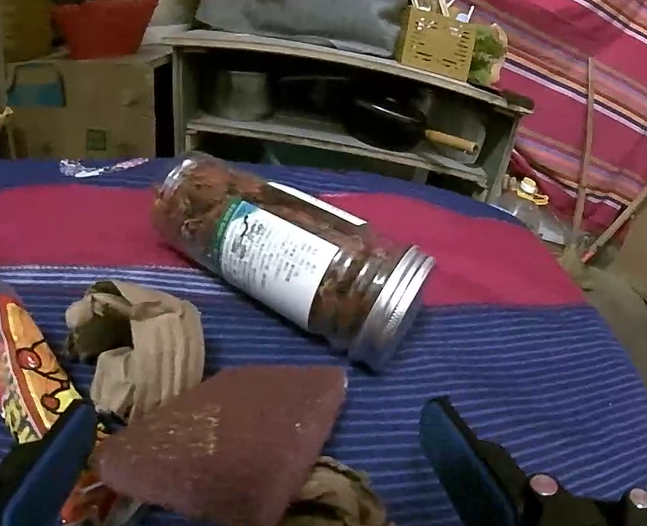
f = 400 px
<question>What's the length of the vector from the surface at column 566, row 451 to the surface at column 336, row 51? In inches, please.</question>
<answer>30.5 inches</answer>
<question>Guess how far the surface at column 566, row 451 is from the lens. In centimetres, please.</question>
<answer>15.6 centimetres</answer>
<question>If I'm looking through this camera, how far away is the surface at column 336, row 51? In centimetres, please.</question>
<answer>73.2 centimetres</answer>
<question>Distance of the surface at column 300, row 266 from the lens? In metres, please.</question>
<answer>0.168 metres</answer>
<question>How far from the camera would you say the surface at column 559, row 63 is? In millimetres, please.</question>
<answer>1054 millimetres</answer>
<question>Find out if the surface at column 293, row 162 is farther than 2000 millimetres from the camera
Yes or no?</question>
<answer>no</answer>
